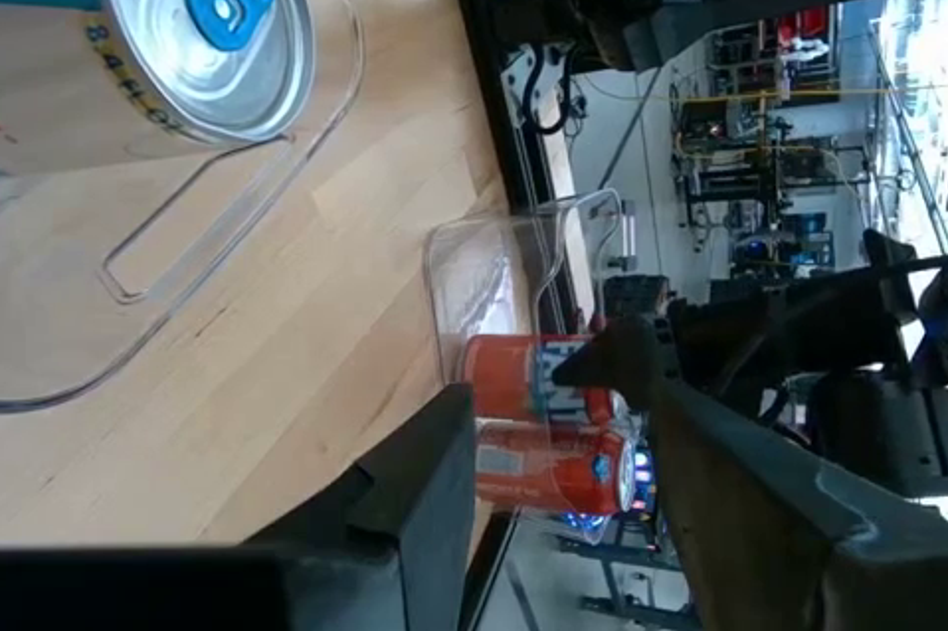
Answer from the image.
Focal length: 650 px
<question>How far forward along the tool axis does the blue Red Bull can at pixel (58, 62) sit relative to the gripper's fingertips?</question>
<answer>0.032 m.</answer>
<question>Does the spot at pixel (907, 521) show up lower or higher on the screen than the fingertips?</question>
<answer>In the picture, the spot at pixel (907, 521) appears lower than the fingertips.</answer>
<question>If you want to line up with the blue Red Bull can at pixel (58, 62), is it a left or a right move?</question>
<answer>It's left for the blue Red Bull can at pixel (58, 62).</answer>
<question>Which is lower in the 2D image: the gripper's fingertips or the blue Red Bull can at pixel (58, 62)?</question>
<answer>The gripper's fingertips are lower in the 2D image.</answer>
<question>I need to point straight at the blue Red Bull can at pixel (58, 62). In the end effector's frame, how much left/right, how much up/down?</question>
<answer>To line the gripper up with the blue Red Bull can at pixel (58, 62) in its own frame, it should move 0.091 m to the left and 0.057 m up.</answer>
